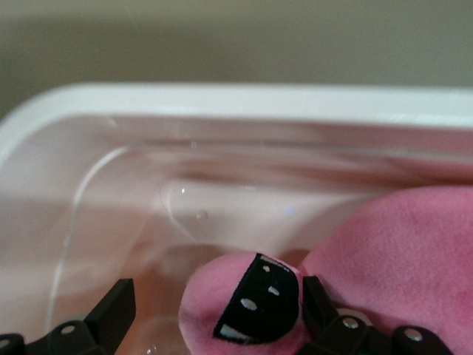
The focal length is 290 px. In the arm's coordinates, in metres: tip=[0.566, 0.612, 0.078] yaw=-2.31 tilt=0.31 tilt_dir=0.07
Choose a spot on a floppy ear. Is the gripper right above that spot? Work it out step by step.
Floppy ear: pixel (240, 308)
Where the gripper would land: (219, 282)
Gap right in the image ≈ 0.017 m
Gap up in the image ≈ -0.006 m
Image right, in the arm's axes = (cos(yaw), sin(yaw)) = (cos(-2.31), sin(-2.31)) = (-0.674, -0.739)
Image up, in the arm's axes = (-sin(yaw), cos(yaw)) = (0.739, -0.674)
Move = gap right · image right + gap up · image up = 0.017 · (-0.674, -0.739) + (-0.006) · (0.739, -0.674) = (-0.016, -0.009) m
New position = tip + move = (0.566, 0.612) + (-0.016, -0.009) = (0.550, 0.603) m
Length of the move = √((-0.016)² + (-0.009)²) = 0.018 m
Lined up (within 0.02 m)? 0.018 < 0.02, so yes
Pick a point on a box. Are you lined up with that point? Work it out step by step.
Box: pixel (142, 181)
Where the gripper would land: (219, 282)
Gap right in the image ≈ -0.064 m
Gap up in the image ≈ 0.062 m
Image right, in the arm's axes = (cos(yaw), sin(yaw)) = (cos(-2.31), sin(-2.31)) = (-0.674, -0.739)
Image up, in the arm's axes = (-sin(yaw), cos(yaw)) = (0.739, -0.674)
Move = gap right · image right + gap up · image up = -0.064 · (-0.674, -0.739) + 0.062 · (0.739, -0.674) = (0.089, 0.006) m
New position = tip + move = (0.566, 0.612) + (0.089, 0.006) = (0.655, 0.618) m
Length of the move = √(0.089² + 0.006²) = 0.089 m
Lined up (within 0.02 m)? 0.089 ≥ 0.02, so no
